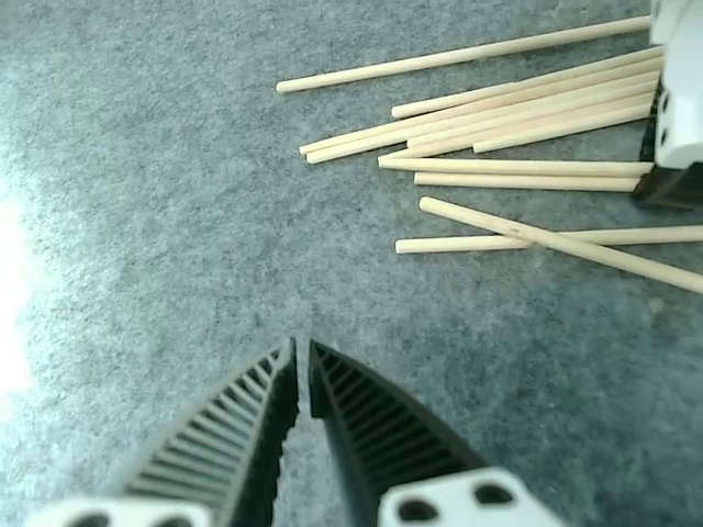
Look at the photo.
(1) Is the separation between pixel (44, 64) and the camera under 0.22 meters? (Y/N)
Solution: N
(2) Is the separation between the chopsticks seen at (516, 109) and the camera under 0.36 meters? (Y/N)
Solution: Y
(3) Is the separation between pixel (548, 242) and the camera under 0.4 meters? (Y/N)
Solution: Y
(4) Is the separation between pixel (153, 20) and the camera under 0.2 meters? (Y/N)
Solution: N
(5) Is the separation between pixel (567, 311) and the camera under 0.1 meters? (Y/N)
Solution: N
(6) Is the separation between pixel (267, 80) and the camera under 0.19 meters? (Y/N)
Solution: N
